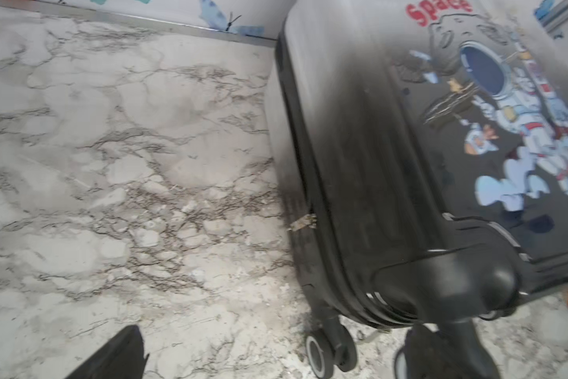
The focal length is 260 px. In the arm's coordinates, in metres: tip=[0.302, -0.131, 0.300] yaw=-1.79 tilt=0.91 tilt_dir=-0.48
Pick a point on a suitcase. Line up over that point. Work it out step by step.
Suitcase: at (460, 182)
Going straight down, the gripper lands at: (198, 311)
Gap right in the image ~ 0.158 m
Gap up in the image ~ 0.087 m
Image right, in the arm's axes = (cos(yaw), sin(yaw)) = (cos(-1.79), sin(-1.79)) = (-0.217, -0.976)
Image up, in the arm's axes = (-sin(yaw), cos(yaw)) = (0.976, -0.217)
Move = gap right * image right + gap up * image up = 0.158 * (-0.217, -0.976) + 0.087 * (0.976, -0.217) = (0.051, -0.173) m
Target = tip + move = (0.302, -0.131) + (0.051, -0.173) = (0.353, -0.304) m
Length of the move = sqrt(0.051**2 + (-0.173)**2) = 0.180 m
Lined up to begin with (within 0.02 m)? 0.180 >= 0.02, so no
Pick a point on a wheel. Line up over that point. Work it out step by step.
Wheel: at (319, 351)
Going straight down, the gripper lands at: (198, 311)
Gap right in the image ~ 0.152 m
Gap up in the image ~ -0.043 m
Image right, in the arm's axes = (cos(yaw), sin(yaw)) = (cos(-1.79), sin(-1.79)) = (-0.217, -0.976)
Image up, in the arm's axes = (-sin(yaw), cos(yaw)) = (0.976, -0.217)
Move = gap right * image right + gap up * image up = 0.152 * (-0.217, -0.976) + (-0.043) * (0.976, -0.217) = (-0.075, -0.139) m
Target = tip + move = (0.302, -0.131) + (-0.075, -0.139) = (0.227, -0.270) m
Length of the move = sqrt((-0.075)**2 + (-0.139)**2) = 0.158 m
Lined up to begin with (within 0.02 m)? 0.158 >= 0.02, so no
